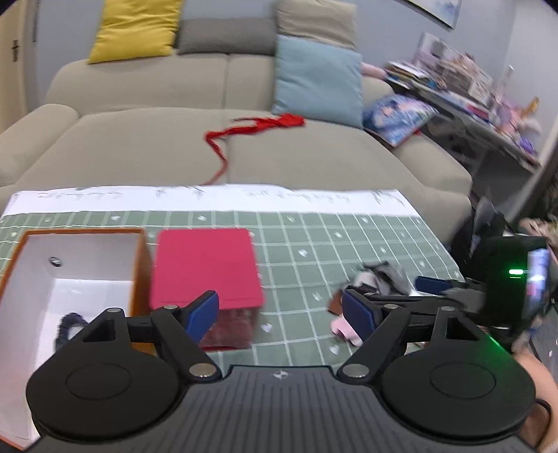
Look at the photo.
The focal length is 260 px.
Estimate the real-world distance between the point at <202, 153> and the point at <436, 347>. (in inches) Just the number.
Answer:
30.1
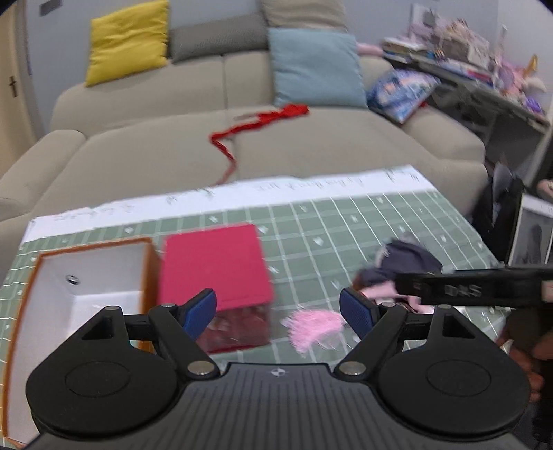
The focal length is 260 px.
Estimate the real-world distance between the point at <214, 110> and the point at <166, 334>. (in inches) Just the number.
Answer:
48.0
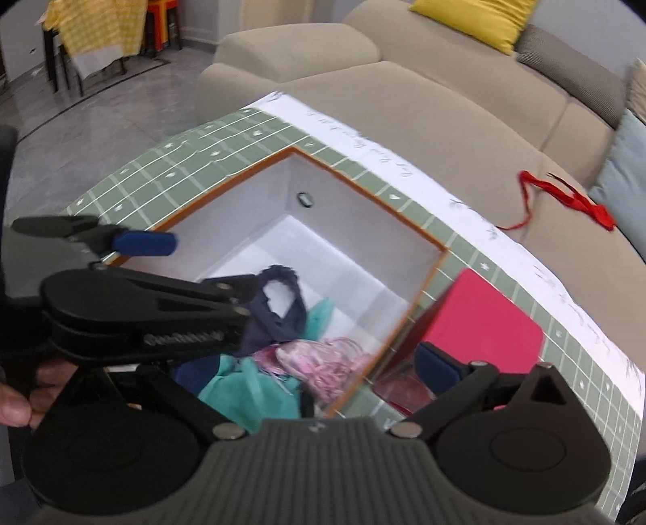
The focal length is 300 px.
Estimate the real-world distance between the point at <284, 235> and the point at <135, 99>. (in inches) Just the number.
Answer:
68.8
